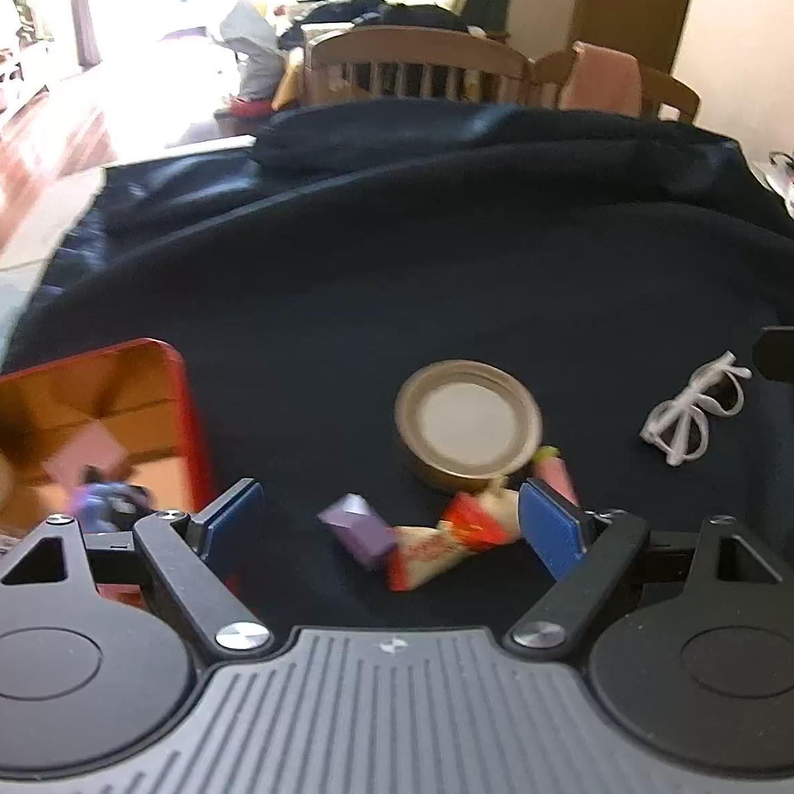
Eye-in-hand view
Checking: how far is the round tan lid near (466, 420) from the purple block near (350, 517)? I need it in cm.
8.3 centimeters
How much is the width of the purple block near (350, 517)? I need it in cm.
2.2 centimeters
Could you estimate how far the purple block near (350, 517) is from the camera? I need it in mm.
239 millimeters
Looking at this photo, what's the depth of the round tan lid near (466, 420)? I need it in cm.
27.3 centimeters
